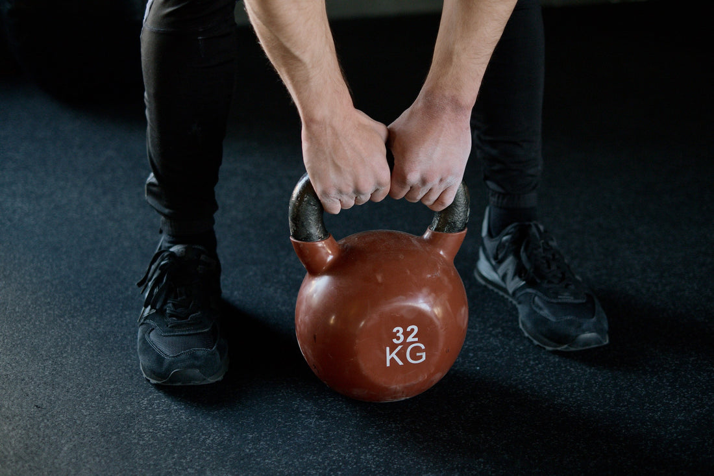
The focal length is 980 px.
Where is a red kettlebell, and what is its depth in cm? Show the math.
Pixel: (379, 300)
Edge pixels: (306, 175), (413, 395)
Size in pixels = √((413 − 306)² + (395 − 175)²) = 245 px
Real size ≈ 27.5 cm
Distance = focal length × real size / size in pixels = 980 × 27.5 / 245 = 110.0 cm
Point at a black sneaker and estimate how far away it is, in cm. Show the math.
Pixel: (541, 288)
Edge pixels: (484, 218), (594, 347)
Size in pixels = √((594 − 484)² + (347 − 218)²) = 170 px
Real size ≈ 22.7 cm
Distance = focal length × real size / size in pixels = 980 × 22.7 / 170 = 130.9 cm
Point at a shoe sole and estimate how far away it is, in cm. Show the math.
Pixel: (530, 334)
Edge pixels: (475, 269), (583, 349)
Size in pixels = √((583 − 475)² + (349 − 269)²) = 134 px
Real size ≈ 17.6 cm
Distance = focal length × real size / size in pixels = 980 × 17.6 / 134 = 128.7 cm
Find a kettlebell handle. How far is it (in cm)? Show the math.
Pixel: (315, 211)
Edge pixels: (287, 212), (468, 213)
Size in pixels = √((468 − 287)² + (213 − 212)²) = 181 px
Real size ≈ 20.2 cm
Distance = focal length × real size / size in pixels = 980 × 20.2 / 181 = 109.4 cm
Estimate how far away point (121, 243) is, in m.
1.525
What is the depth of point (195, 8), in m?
1.194
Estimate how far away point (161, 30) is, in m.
1.211
